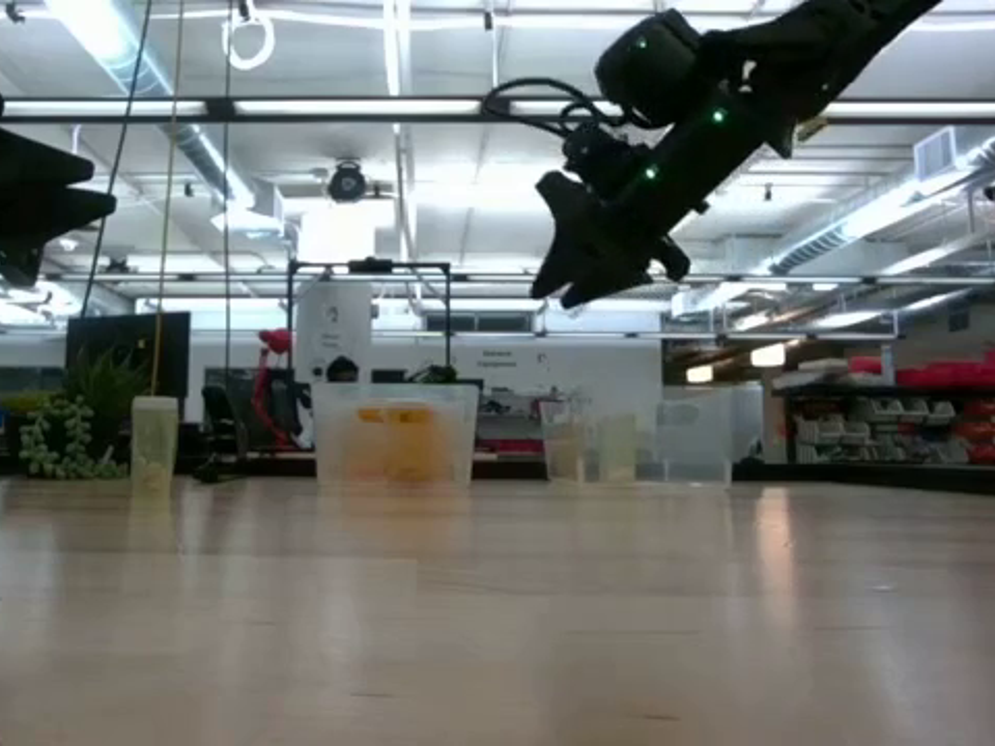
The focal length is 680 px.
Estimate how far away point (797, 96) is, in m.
0.47
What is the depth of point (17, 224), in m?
0.42
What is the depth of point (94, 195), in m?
0.43
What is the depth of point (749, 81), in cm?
53.3
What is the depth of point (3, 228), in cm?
42.3
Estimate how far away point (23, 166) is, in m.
0.38
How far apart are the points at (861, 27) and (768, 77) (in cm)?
5.9
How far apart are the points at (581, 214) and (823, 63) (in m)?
0.19
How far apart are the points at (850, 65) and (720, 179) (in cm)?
10.7
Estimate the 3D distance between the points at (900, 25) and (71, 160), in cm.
55.5
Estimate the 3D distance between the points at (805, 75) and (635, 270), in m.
0.18
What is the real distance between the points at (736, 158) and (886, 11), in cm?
12.5
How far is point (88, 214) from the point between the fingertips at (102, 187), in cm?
2.4
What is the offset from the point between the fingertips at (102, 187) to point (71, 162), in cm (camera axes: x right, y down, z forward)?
-0.7, -0.8, -2.3
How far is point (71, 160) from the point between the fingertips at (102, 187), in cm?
2.5
